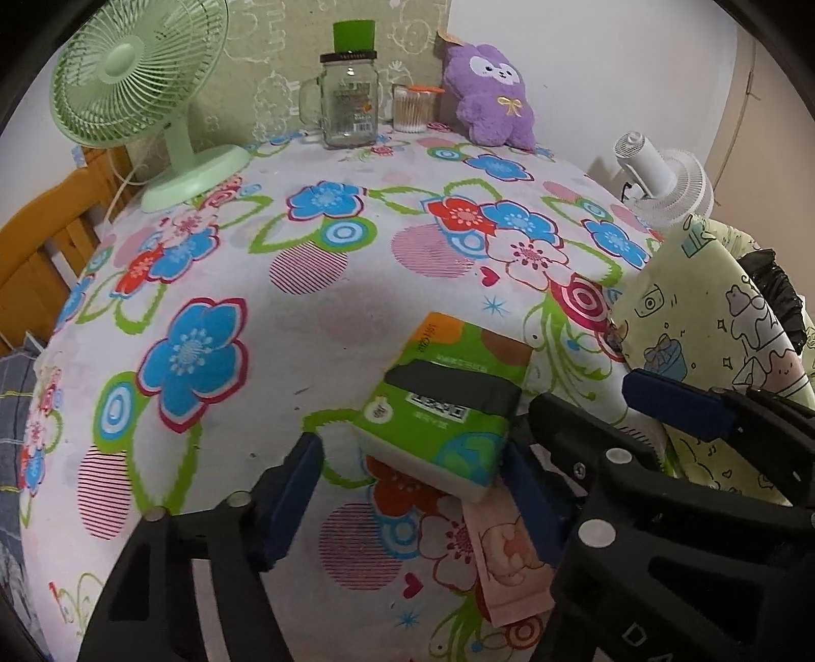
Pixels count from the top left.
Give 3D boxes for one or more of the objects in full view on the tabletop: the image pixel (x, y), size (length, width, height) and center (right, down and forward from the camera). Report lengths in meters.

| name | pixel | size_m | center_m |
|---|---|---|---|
| green tissue pack | [439, 417] | [0.070, 0.051, 0.033] | [0.016, 0.029, 0.126] |

